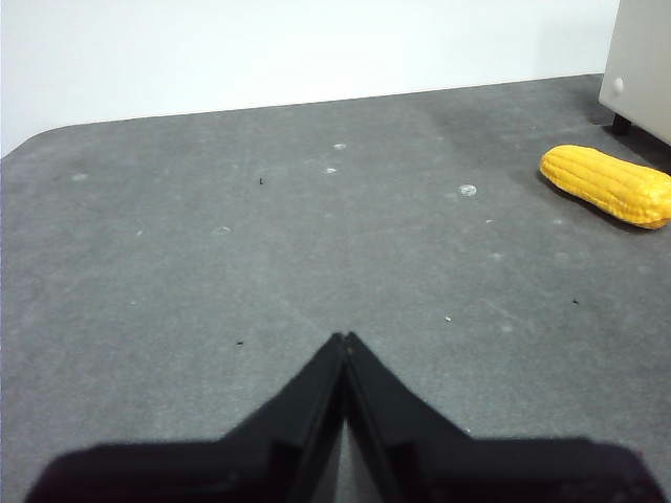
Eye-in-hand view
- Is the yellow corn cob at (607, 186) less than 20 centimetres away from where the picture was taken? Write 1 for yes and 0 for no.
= 0
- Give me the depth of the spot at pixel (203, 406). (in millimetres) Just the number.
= 259
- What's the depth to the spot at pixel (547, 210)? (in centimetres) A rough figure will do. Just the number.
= 41
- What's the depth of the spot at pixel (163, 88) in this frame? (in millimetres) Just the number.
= 703
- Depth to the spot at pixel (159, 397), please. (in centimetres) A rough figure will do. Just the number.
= 27
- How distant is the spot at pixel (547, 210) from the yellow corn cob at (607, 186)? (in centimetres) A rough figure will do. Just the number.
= 5
